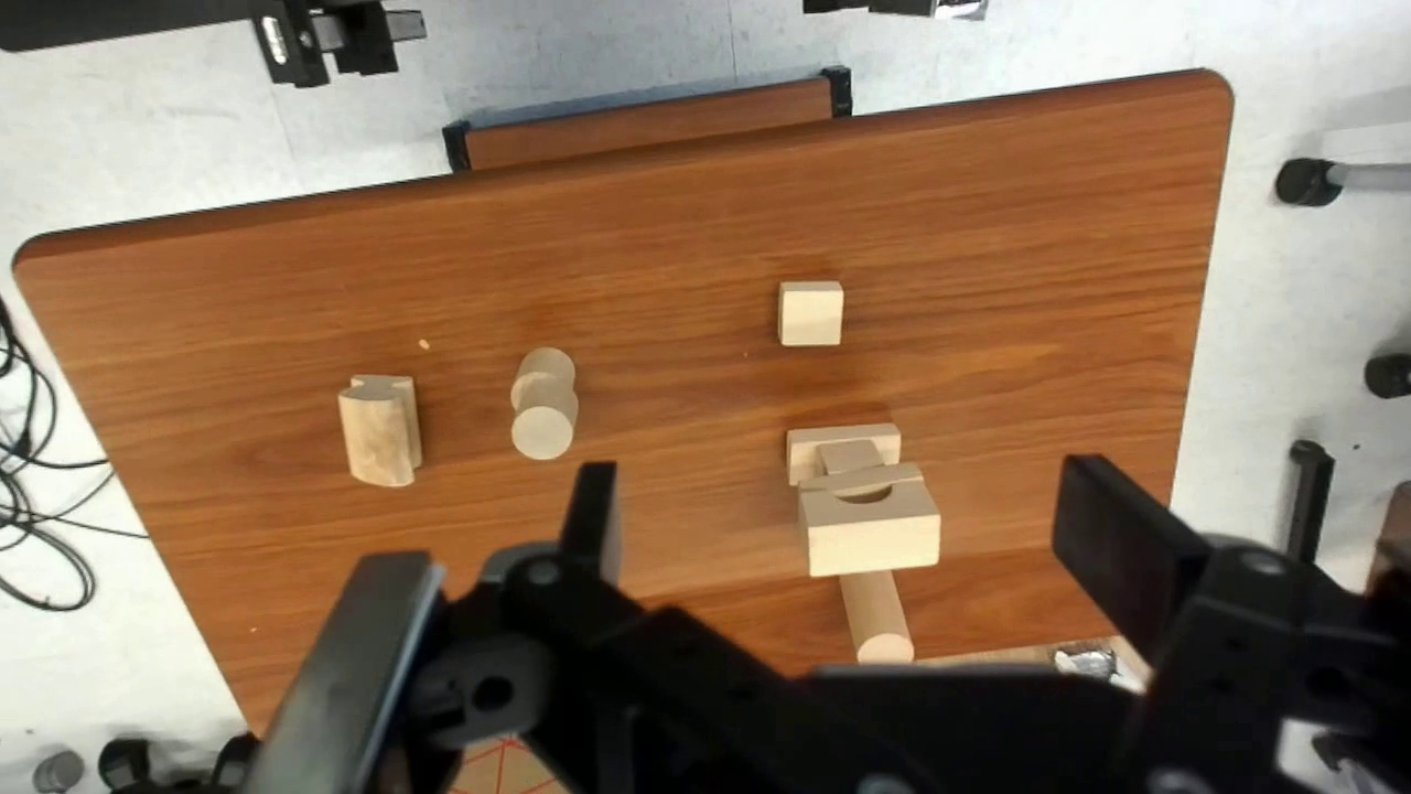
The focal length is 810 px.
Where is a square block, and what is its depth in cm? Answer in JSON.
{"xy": [810, 299], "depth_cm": 40.8}
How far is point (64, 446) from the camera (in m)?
1.221
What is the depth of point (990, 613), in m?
0.522
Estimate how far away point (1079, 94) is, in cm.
38.7
